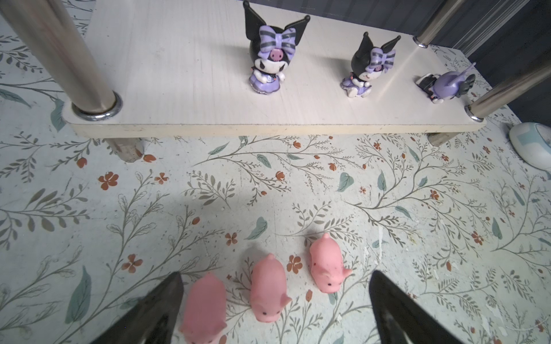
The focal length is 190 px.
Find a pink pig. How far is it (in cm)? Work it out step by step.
Location: (330, 273)
Edge pixels: (311, 273), (341, 256)
Apparent span = sqrt((341 - 311)^2 + (273 - 256)^2) = 34 px
Real span: about 3.3 cm
Depth = focal length * real span / apparent span = 190 * 3.3 / 34 = 18.4 cm
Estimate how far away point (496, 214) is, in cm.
30.5
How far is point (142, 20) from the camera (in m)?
0.20
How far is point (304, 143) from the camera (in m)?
0.27
